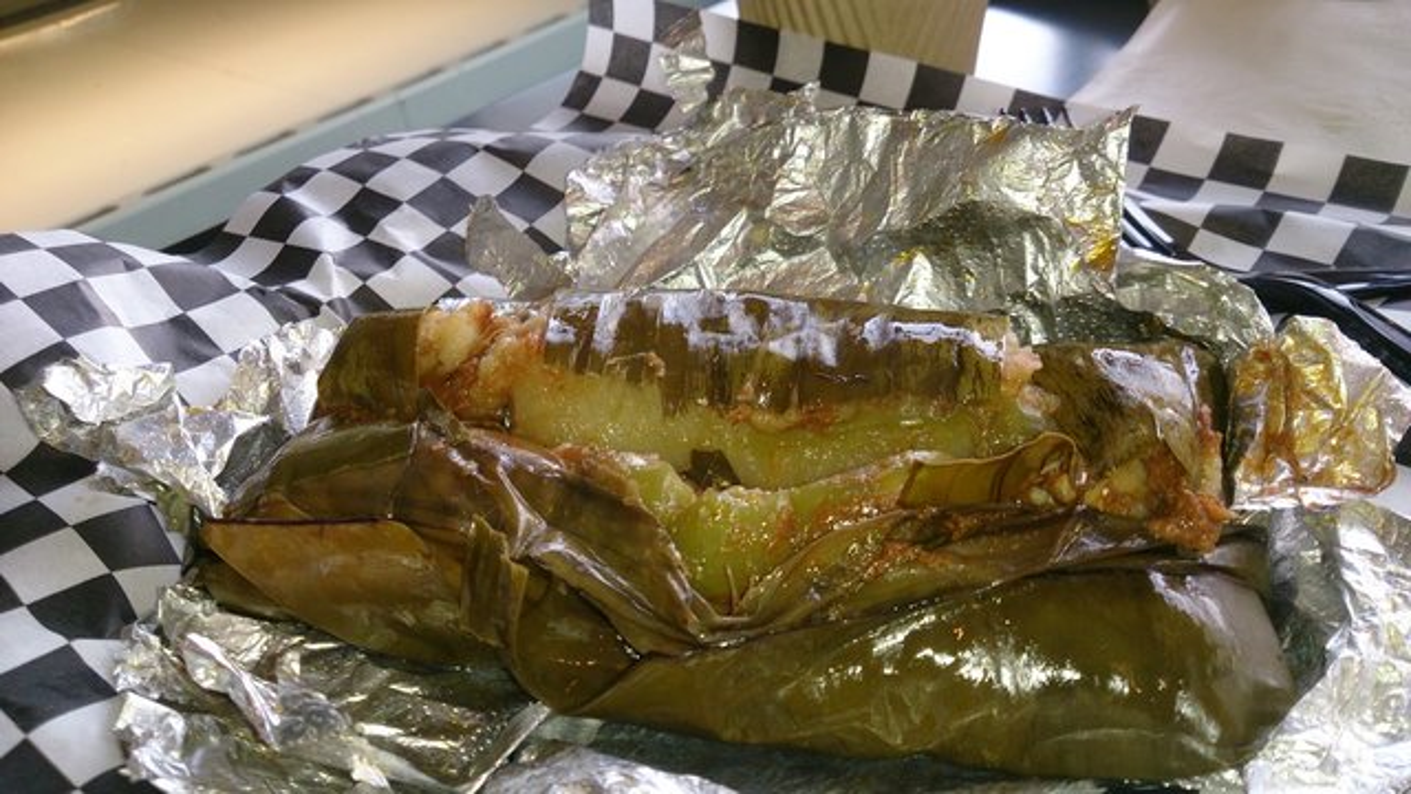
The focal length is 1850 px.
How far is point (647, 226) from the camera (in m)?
0.363
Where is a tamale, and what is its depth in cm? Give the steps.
Location: (801, 634)
Endpoints: (210, 528), (1286, 687)
Apparent size = sqrt((1286 - 210)**2 + (687 - 528)**2) = 1088 px
True size ~ 16.0 cm
Distance from the camera = focal length * true size / apparent size = 1850 * 16.0 / 1088 = 27.2 cm
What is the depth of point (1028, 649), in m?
0.269
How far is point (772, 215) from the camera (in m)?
0.353
